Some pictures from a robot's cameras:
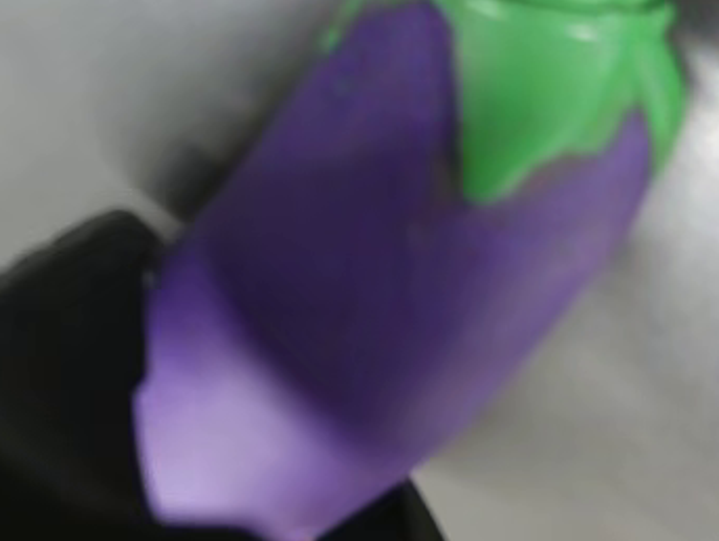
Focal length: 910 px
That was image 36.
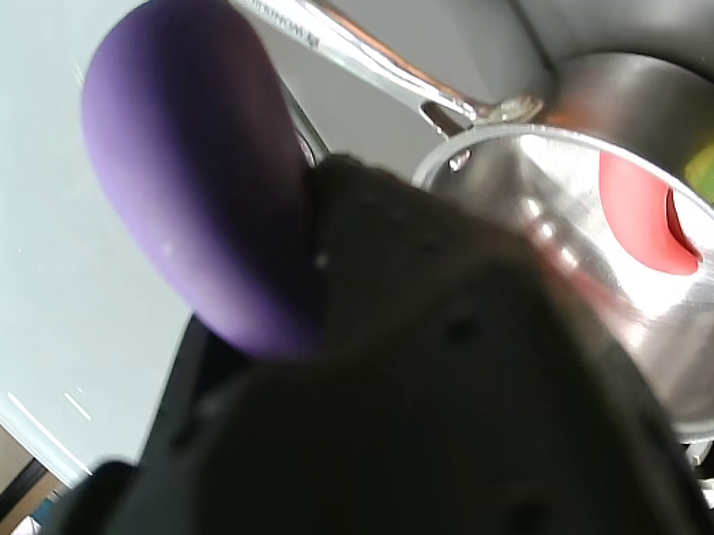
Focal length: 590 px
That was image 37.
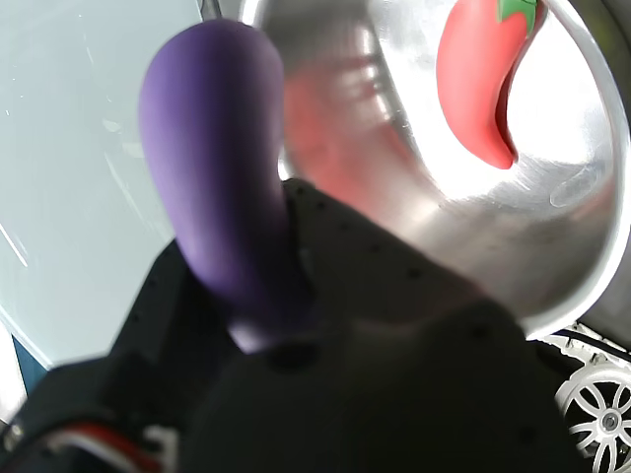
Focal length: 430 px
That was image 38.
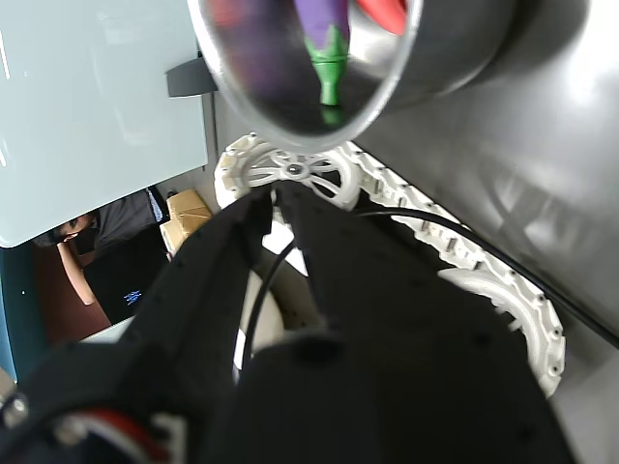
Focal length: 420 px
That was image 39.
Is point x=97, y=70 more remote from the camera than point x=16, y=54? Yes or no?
yes

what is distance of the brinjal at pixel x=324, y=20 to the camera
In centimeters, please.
around 21.7 cm

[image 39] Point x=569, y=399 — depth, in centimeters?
around 21.8 cm

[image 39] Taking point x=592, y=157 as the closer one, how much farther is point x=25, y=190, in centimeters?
around 29.2 cm

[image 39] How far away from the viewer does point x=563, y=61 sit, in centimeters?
around 15.5 cm

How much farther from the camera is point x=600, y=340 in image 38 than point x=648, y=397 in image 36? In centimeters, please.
11.8 cm

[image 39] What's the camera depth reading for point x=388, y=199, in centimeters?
around 30.4 cm

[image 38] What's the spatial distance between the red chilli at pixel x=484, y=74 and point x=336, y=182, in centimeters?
around 12.2 cm

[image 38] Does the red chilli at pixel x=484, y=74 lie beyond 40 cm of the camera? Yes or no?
no

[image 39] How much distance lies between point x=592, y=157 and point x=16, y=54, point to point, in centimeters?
around 54.2 cm

